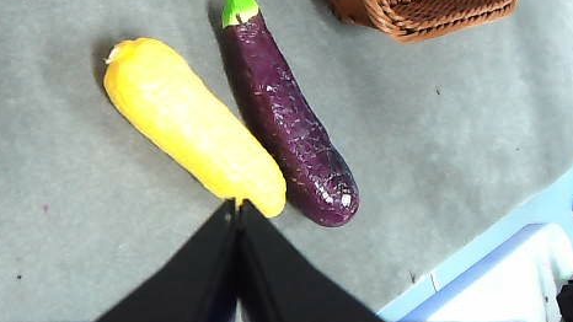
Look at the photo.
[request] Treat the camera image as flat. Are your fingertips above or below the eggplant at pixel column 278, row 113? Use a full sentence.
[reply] The fingertips appear below the eggplant at pixel column 278, row 113 in the camera image.
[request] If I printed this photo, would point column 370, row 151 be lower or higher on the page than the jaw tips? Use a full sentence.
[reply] In the photo, point column 370, row 151 appears higher than the jaw tips.
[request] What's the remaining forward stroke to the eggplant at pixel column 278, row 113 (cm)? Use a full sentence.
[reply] The axial distance from the jaws to the eggplant at pixel column 278, row 113 is 20.2 cm.
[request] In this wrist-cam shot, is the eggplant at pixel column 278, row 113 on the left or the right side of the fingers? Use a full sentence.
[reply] From the hand's current position, the eggplant at pixel column 278, row 113 is to the right.
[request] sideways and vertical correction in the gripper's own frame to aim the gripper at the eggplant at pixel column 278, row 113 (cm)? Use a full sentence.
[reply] The sideways and vertical offset from the gripper's axis to the eggplant at pixel column 278, row 113 is 2.6 cm right and 5.2 cm down.
